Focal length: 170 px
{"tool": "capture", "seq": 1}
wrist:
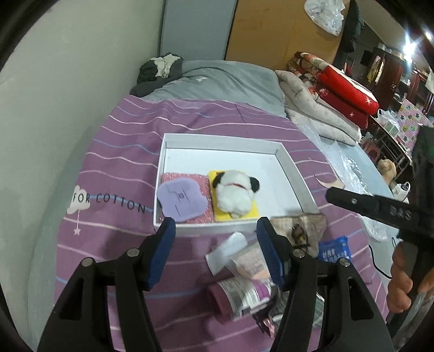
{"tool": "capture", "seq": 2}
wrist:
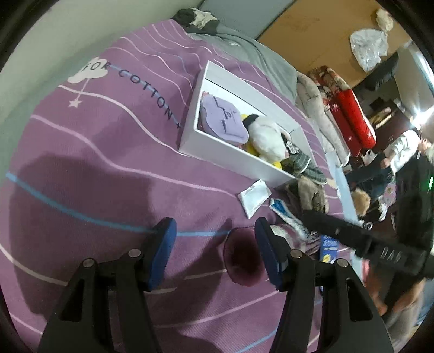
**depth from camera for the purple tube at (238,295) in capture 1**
About 0.144 m.

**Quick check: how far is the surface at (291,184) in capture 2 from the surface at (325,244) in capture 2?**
About 0.129 m.

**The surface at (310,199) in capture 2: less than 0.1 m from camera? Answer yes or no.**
No.

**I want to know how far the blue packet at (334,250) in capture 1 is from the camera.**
About 0.211 m.

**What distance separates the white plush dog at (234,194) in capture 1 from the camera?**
About 0.220 m.

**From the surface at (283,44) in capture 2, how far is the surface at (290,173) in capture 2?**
About 1.036 m.

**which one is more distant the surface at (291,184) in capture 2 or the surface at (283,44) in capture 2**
The surface at (283,44) in capture 2.

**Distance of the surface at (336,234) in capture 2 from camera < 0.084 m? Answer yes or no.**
No.

